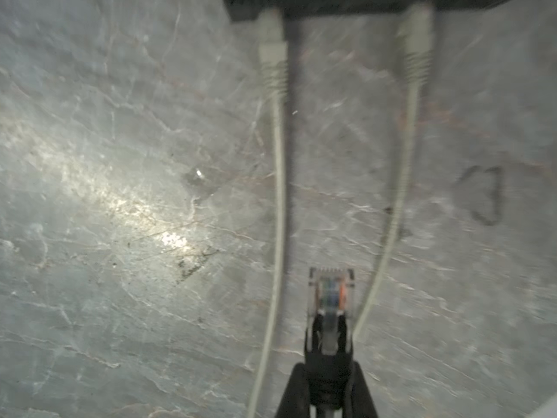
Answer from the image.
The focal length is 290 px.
Operator: Please tell me the depth of the point at (x=351, y=173) as seen from the camera.
(A) 0.096 m
(B) 0.176 m
(C) 0.052 m
Robot: (B)
Operator: Check: the point at (x=299, y=40) nearer than 0.4 m to camera?
(A) Yes
(B) No
Robot: (A)
Operator: Measure the straight-line distance from the point at (x=471, y=298) to the point at (x=411, y=93).
(A) 0.232 m
(B) 0.110 m
(C) 0.160 m
Robot: (C)
Operator: Next, the distance between the point at (x=299, y=40) and the point at (x=176, y=18).
(A) 0.034 m
(B) 0.060 m
Robot: (B)
Operator: Tell me which of the point at (x=265, y=276) and the point at (x=176, y=18) is more distant from the lens.
(A) the point at (x=265, y=276)
(B) the point at (x=176, y=18)
Robot: (A)
Operator: Distance of the point at (x=45, y=301) from the lens?
(A) 0.204 m
(B) 0.097 m
Robot: (A)
